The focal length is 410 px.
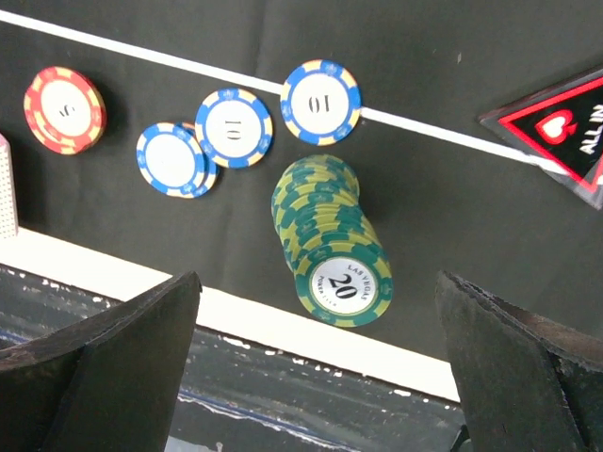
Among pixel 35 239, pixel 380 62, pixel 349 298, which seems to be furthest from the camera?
pixel 35 239

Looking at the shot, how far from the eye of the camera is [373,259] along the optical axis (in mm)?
157

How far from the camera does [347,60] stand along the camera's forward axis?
192 mm

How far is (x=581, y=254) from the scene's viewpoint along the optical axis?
202 mm

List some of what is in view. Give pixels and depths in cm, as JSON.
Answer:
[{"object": "red triangular marker", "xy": [586, 113], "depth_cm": 17.1}, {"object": "black mat", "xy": [478, 217], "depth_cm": 20.7}]

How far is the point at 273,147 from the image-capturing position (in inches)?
8.57

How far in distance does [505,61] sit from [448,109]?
3.0 cm

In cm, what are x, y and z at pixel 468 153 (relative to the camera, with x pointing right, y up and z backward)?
(8.1, 3.5, -19.6)

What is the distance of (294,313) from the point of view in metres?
0.258

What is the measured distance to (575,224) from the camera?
0.197 meters

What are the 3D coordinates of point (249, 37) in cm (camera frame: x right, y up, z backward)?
(-2.5, 9.1, -19.8)

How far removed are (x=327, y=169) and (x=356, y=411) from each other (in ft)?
0.584

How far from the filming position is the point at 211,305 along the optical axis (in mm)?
271

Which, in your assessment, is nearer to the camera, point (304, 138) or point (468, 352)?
point (468, 352)

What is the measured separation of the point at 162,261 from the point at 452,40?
20.7 cm

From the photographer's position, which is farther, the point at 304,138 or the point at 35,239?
the point at 35,239

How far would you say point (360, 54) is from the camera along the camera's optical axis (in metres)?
0.190

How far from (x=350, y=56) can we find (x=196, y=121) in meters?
0.084
